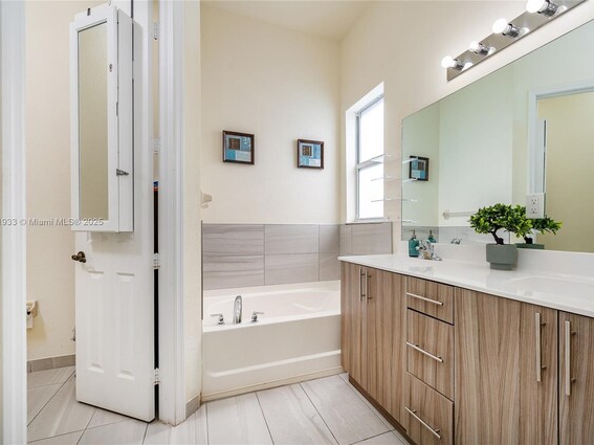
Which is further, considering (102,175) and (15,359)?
(102,175)

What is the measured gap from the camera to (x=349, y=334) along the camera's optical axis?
1822mm

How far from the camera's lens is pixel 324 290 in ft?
8.96

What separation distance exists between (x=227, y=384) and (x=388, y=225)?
64.2 inches

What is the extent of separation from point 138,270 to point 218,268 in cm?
107

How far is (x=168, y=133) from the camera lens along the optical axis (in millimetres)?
1476

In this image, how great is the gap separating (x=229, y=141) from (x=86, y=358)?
1924mm

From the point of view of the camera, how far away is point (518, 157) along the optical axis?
1331 mm

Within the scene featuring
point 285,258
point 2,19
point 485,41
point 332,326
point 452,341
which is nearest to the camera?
point 2,19

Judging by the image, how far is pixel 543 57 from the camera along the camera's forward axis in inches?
47.9

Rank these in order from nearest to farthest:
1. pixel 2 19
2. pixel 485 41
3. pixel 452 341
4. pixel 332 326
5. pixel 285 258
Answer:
pixel 2 19, pixel 452 341, pixel 485 41, pixel 332 326, pixel 285 258

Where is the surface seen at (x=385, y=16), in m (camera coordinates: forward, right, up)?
(2.26, 0.74, 1.73)

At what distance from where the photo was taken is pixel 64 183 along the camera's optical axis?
2031mm

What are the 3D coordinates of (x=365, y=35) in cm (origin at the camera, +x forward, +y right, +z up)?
(254, 64, 176)

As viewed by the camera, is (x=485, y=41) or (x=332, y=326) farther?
(x=332, y=326)

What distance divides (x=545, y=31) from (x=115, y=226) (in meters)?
2.27

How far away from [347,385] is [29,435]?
67.8 inches

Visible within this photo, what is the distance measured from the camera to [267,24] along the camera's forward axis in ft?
8.92

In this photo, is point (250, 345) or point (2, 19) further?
point (250, 345)

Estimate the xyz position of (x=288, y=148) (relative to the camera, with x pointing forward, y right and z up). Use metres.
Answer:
(2.80, -0.08, 0.77)

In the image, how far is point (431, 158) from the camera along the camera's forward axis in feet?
6.23

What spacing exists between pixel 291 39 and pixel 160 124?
2.01 meters

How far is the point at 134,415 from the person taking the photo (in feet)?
4.91
